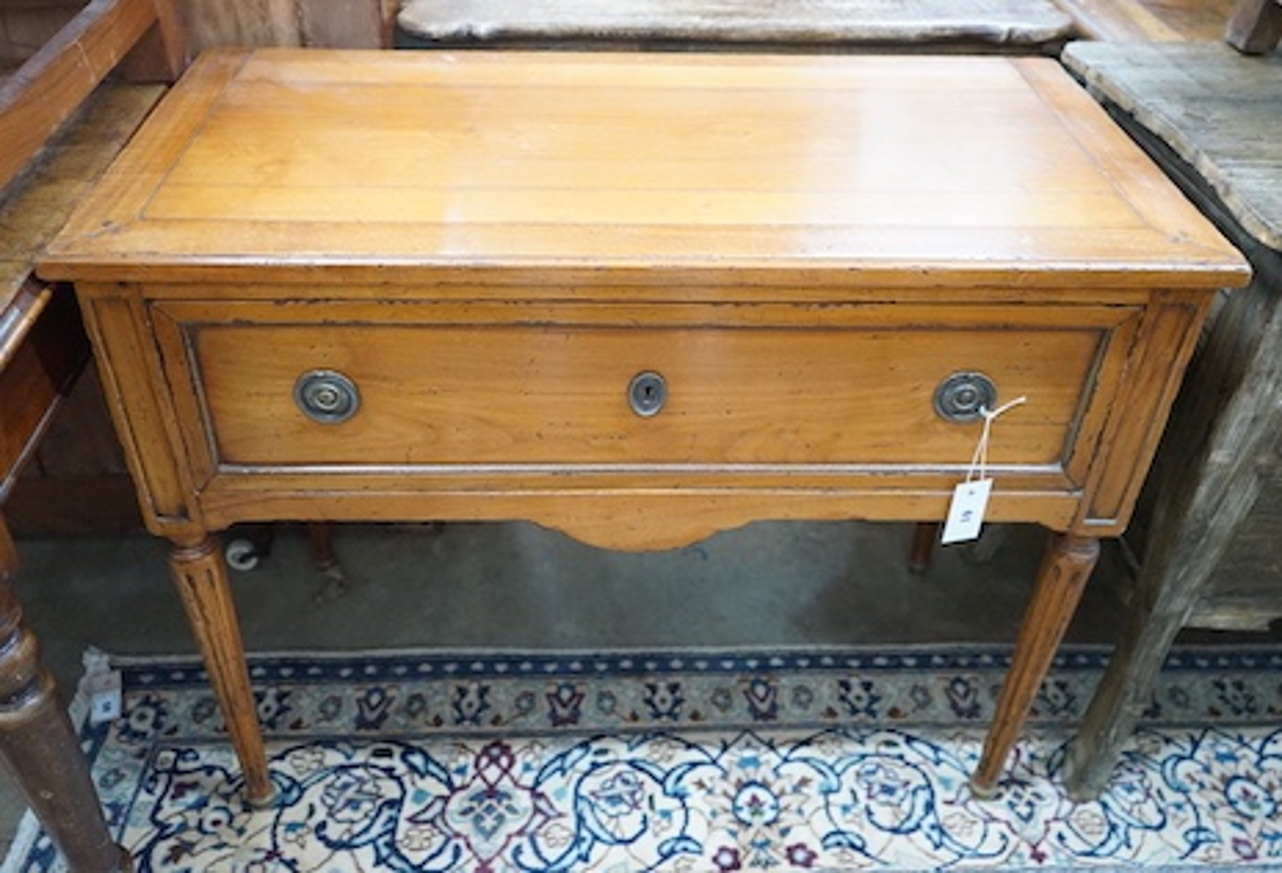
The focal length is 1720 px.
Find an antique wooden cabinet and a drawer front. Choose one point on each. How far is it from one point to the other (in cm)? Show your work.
Antique wooden cabinet: at (634, 308), depth: about 151.3 cm
Drawer front: at (598, 396), depth: about 157.3 cm
Gap in the image plane: about 8.3 cm
Depth gap = 157.3 - 151.3 = 6.0 cm
Distance = sqrt(gap in the image plane^2 + depth gap^2) = sqrt(8.3^2 + 6.0^2) = 10.2 cm
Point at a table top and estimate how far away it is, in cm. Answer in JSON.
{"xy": [639, 175], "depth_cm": 160.2}
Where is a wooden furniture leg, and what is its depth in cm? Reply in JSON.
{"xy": [222, 656], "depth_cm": 178.3}
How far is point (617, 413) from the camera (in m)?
1.585
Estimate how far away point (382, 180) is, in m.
1.576
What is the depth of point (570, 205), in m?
1.548
